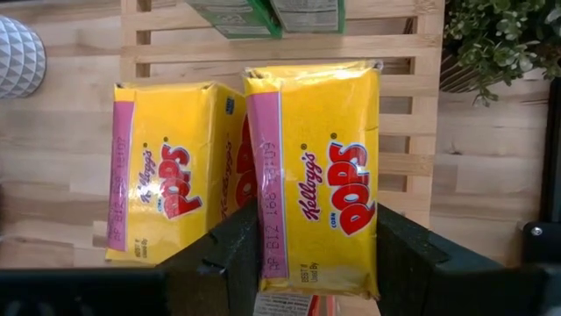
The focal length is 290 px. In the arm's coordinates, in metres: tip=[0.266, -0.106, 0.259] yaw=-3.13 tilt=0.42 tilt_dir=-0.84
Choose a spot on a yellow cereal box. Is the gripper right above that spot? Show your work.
Yellow cereal box: pixel (317, 175)
Spot straight below the gripper: (313, 206)
Gap right in the image: about 0.007 m
Gap up in the image: about 0.015 m
Image right, in the arm's axes = (cos(yaw), sin(yaw)) = (cos(-3.13), sin(-3.13)) = (-1.000, -0.012)
Image up, in the arm's axes = (-sin(yaw), cos(yaw)) = (0.012, -1.000)
Move = gap right * image right + gap up * image up = 0.007 * (-1.000, -0.012) + 0.015 * (0.012, -1.000) = (-0.007, -0.015) m
Target = tip + move = (0.266, -0.106) + (-0.007, -0.015) = (0.259, -0.121) m
Length of the move = sqrt((-0.007)^2 + (-0.015)^2) = 0.017 m
Lined up (within 0.02 m)? 0.017 < 0.02, so yes
